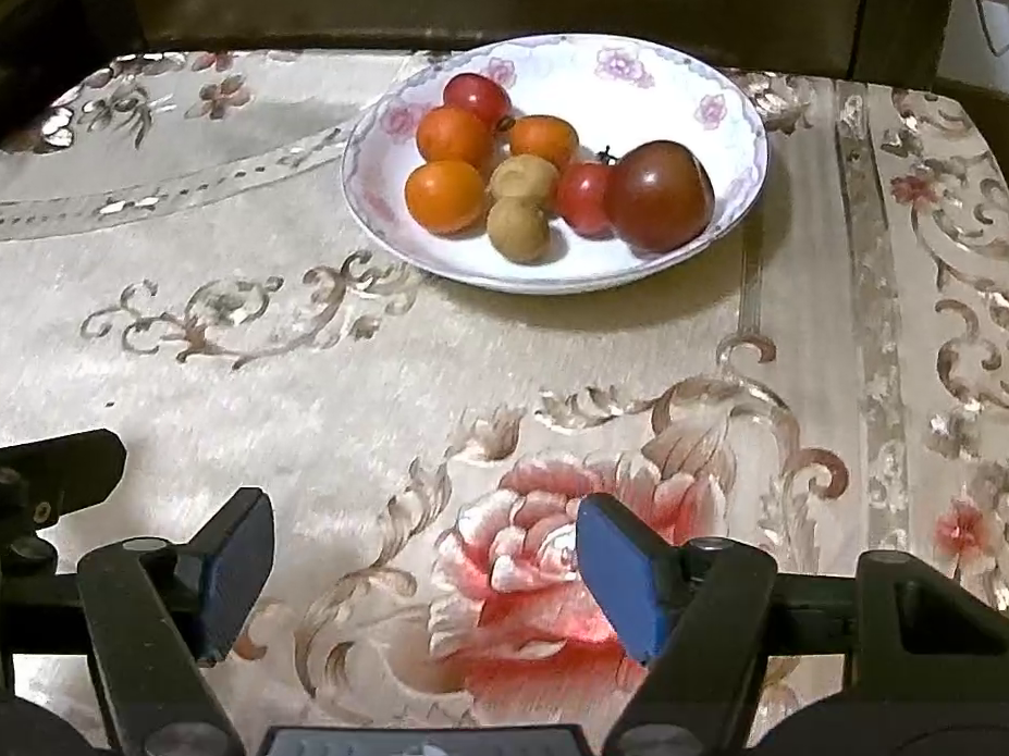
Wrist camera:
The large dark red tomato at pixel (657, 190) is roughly 3.9 cm across.
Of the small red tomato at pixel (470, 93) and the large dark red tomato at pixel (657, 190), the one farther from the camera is the small red tomato.
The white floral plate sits 37.7 cm from the camera.
